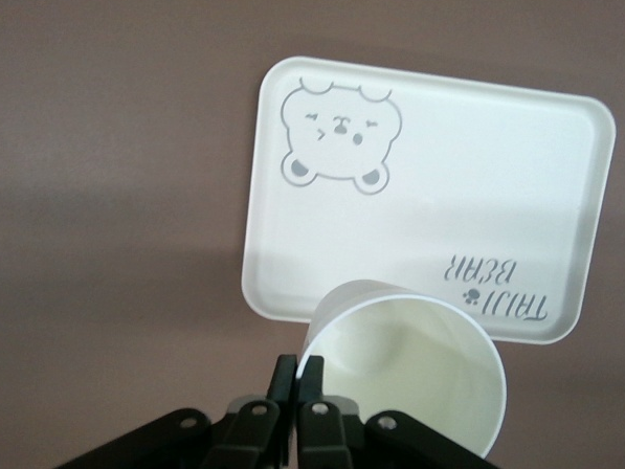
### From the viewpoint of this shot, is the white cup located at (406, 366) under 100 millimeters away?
nope

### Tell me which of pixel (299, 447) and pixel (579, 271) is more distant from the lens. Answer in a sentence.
Between pixel (299, 447) and pixel (579, 271), the greater distance from the camera belongs to pixel (579, 271).

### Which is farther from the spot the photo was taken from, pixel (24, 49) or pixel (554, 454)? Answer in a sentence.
Of the pair pixel (24, 49) and pixel (554, 454), the one farther out is pixel (554, 454).

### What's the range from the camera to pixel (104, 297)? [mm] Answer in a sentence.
The depth of pixel (104, 297) is 362 millimeters.

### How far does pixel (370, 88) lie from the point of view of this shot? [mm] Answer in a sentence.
The camera sees pixel (370, 88) at a depth of 342 millimeters.

